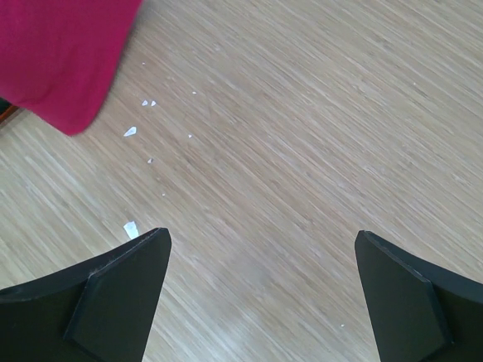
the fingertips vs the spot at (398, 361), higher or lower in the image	Higher
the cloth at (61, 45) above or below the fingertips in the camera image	Above
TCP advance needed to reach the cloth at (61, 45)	275 mm
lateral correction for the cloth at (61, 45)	Left
